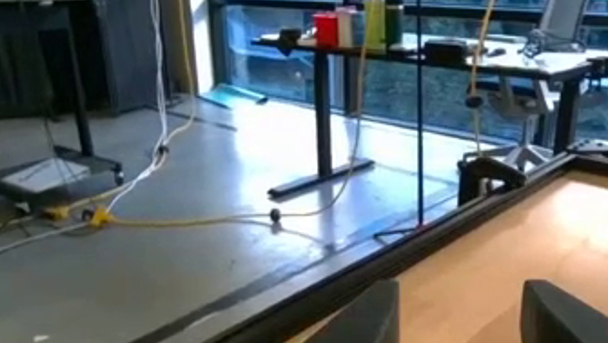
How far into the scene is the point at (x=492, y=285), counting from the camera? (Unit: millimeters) 476 millimeters
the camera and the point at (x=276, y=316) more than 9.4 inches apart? yes
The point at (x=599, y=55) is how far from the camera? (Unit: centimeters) 171.8 centimeters
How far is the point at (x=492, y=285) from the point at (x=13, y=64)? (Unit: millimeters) 3315 millimeters
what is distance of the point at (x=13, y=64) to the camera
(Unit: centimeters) 329.3 centimeters
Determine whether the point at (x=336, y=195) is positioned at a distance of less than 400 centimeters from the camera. yes
